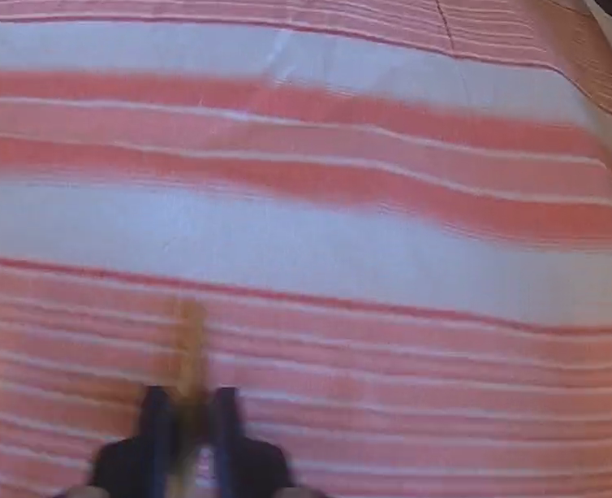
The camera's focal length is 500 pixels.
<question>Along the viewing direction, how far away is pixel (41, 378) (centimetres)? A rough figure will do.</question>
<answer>Pixel (41, 378) sits about 11 cm away.</answer>
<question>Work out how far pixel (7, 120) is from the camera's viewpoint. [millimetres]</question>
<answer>The depth is 146 mm.</answer>
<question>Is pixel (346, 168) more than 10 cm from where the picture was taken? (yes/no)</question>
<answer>yes</answer>
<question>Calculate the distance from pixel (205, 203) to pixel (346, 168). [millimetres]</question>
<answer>47 mm</answer>
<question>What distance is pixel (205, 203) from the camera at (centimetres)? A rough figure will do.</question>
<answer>Maybe 15 cm.</answer>
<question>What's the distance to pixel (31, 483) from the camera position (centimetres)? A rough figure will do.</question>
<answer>Somewhere near 10 cm.</answer>
